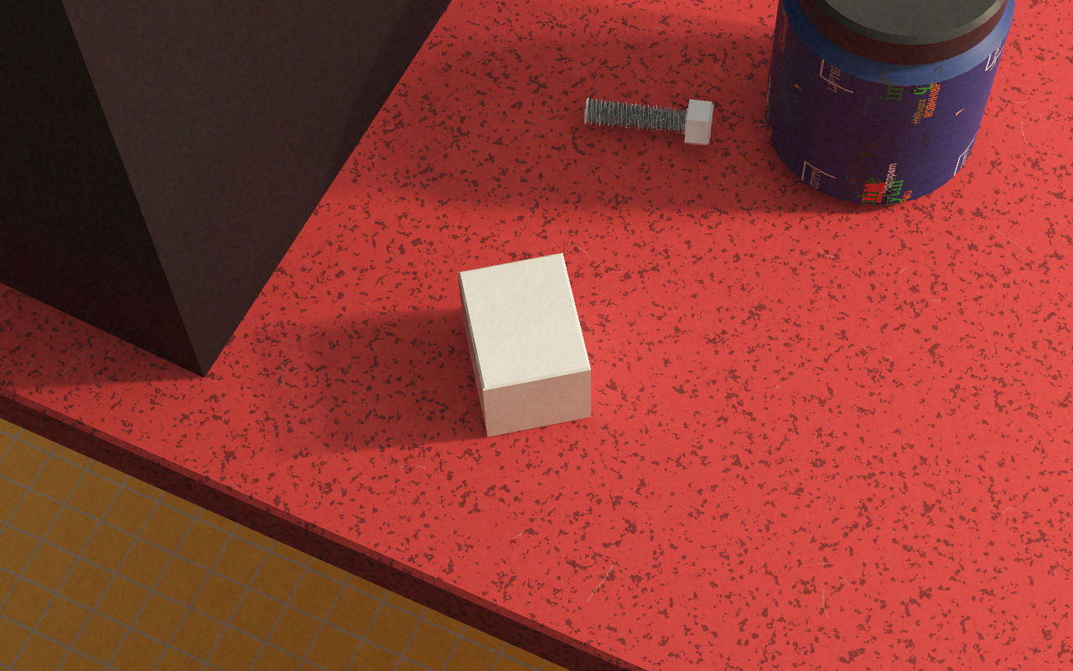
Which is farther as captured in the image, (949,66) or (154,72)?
(949,66)

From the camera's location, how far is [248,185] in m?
0.658

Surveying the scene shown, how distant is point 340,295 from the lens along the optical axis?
2.312 feet

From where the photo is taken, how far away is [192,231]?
0.632 metres

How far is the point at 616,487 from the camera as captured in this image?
2.189 feet

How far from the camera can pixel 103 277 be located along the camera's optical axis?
655 mm

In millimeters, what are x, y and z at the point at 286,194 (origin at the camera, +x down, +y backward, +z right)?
(-49, -691, -87)

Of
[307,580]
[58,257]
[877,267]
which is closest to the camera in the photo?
[58,257]

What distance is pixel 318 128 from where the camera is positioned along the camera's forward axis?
69.4cm

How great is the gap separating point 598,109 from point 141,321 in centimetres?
18.3

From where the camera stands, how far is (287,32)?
25.09 inches

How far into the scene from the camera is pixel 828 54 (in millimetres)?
650

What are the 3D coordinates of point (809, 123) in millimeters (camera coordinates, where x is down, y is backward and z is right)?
(-73, -685, 94)

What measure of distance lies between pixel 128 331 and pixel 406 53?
0.494 feet

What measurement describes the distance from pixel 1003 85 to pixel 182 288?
315 millimetres

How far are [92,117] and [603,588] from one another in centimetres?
22.7

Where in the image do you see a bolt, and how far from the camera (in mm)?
(655, 117), 724 mm

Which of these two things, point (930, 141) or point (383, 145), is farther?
point (383, 145)
